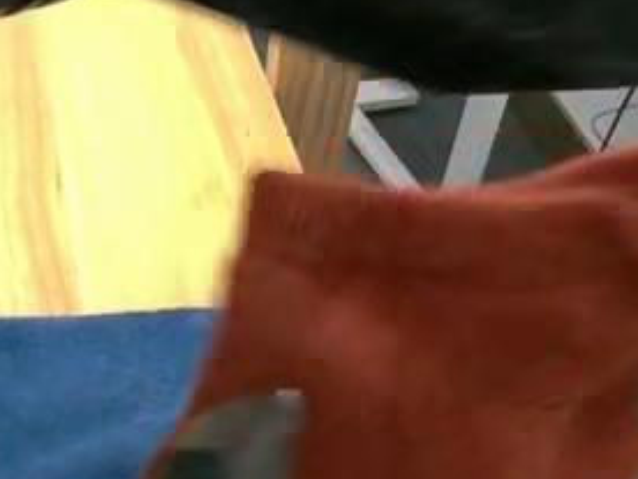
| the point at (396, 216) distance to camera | 4.6 inches. |
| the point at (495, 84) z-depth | 3.3 inches. |
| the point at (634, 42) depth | 3.1 inches. |
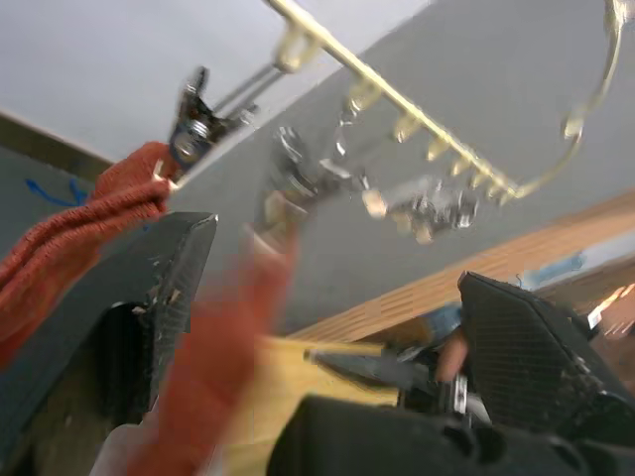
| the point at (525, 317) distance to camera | 3.2 inches. |
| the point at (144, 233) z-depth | 3.2 inches. |
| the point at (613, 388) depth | 2.5 inches. |
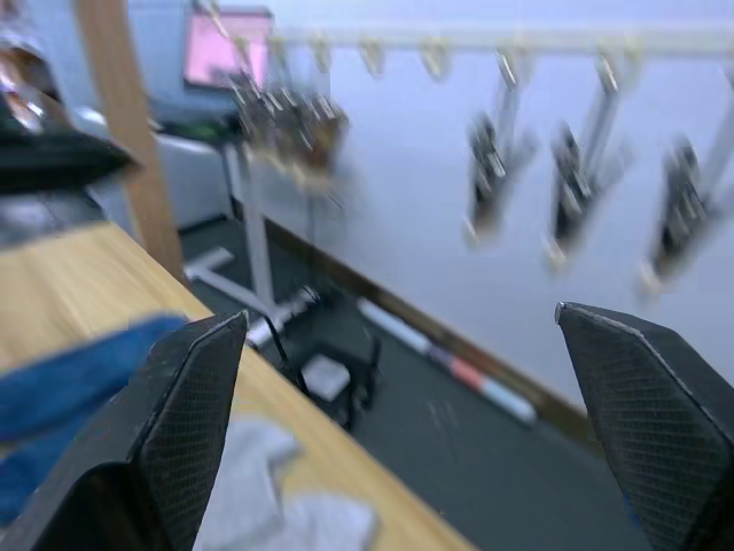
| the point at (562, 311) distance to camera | 4.3 inches. |
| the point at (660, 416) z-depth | 2.8 inches. |
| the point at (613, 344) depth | 3.3 inches. |
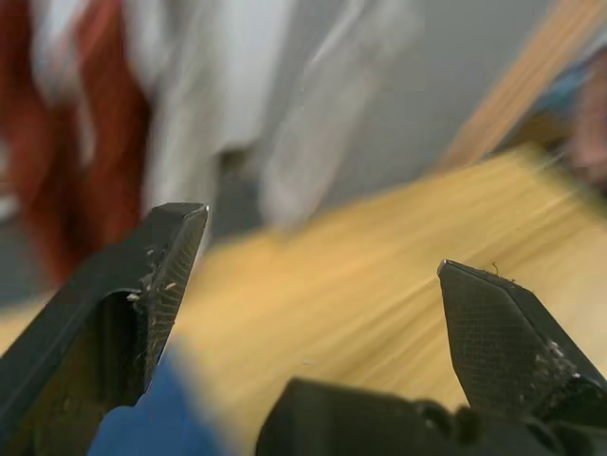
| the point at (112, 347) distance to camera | 2.5 inches. |
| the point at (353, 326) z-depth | 10.5 inches. |
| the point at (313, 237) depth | 12.7 inches. |
